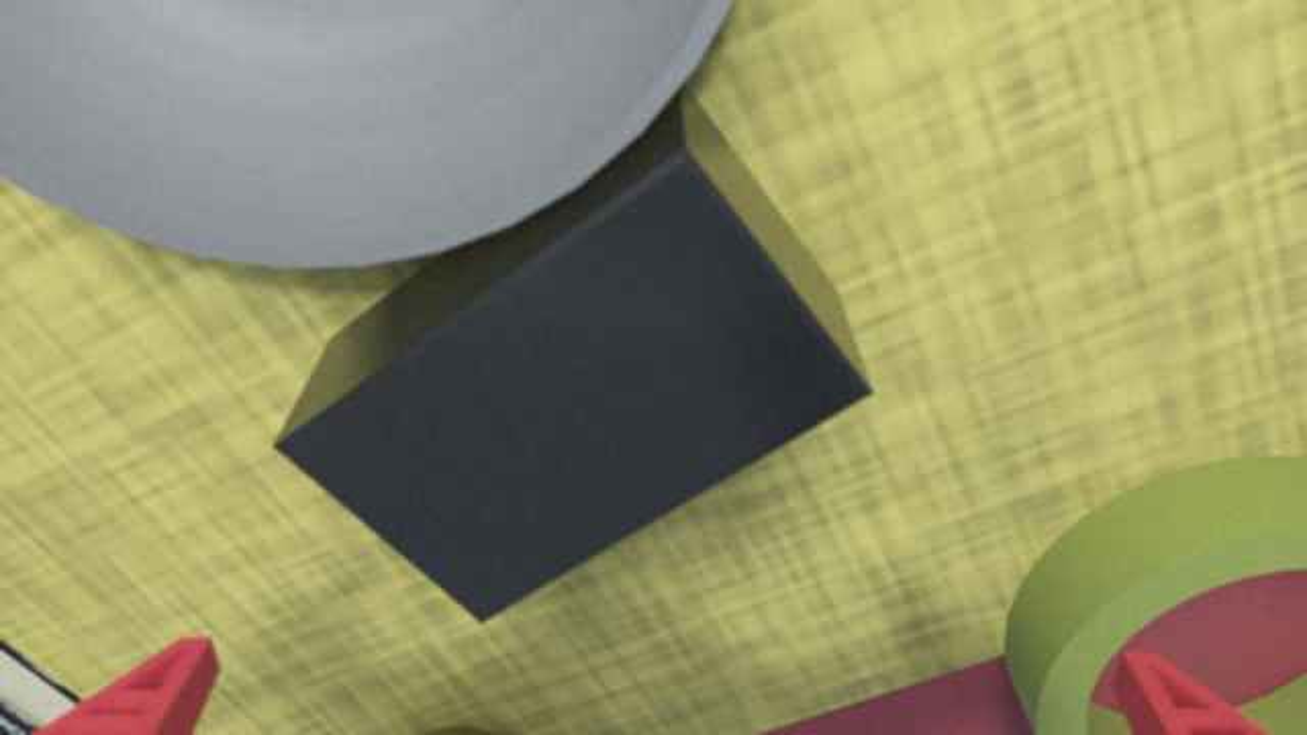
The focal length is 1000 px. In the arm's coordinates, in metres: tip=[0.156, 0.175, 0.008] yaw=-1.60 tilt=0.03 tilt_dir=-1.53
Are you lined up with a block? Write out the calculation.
Block: pixel (578, 370)
Where the gripper would land: (658, 394)
Offset right in the image ≈ -0.013 m
Offset up in the image ≈ 0.005 m
Image right, in the arm's axes = (cos(yaw), sin(yaw)) = (cos(-1.60), sin(-1.60)) = (-0.029, -1.000)
Image up, in the arm's axes = (-sin(yaw), cos(yaw)) = (1.000, -0.029)
Move = offset right * image right + offset up * image up = -0.013 * (-0.029, -1.000) + 0.005 * (1.000, -0.029) = (0.005, 0.013) m
Goal = tip + move = (0.156, 0.175) + (0.005, 0.013) = (0.161, 0.188) m
Length of the move = sqrt(0.005^2 + 0.013^2) = 0.014 m
Lined up (within 0.02 m)? 0.014 < 0.02, so yes
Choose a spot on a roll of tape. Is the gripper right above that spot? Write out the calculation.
Roll of tape: pixel (1148, 574)
Where the gripper would land: (658, 394)
Offset right in the image ≈ 0.103 m
Offset up in the image ≈ -0.055 m
Image right, in the arm's axes = (cos(yaw), sin(yaw)) = (cos(-1.60), sin(-1.60)) = (-0.029, -1.000)
Image up, in the arm's axes = (-sin(yaw), cos(yaw)) = (1.000, -0.029)
Move = offset right * image right + offset up * image up = 0.103 * (-0.029, -1.000) + (-0.055) * (1.000, -0.029) = (-0.058, -0.101) m
Goal = tip + move = (0.156, 0.175) + (-0.058, -0.101) = (0.098, 0.074) m
Length of the move = sqrt((-0.058)^2 + (-0.101)^2) = 0.116 m
Lined up (within 0.02 m)? 0.116 >= 0.02, so no
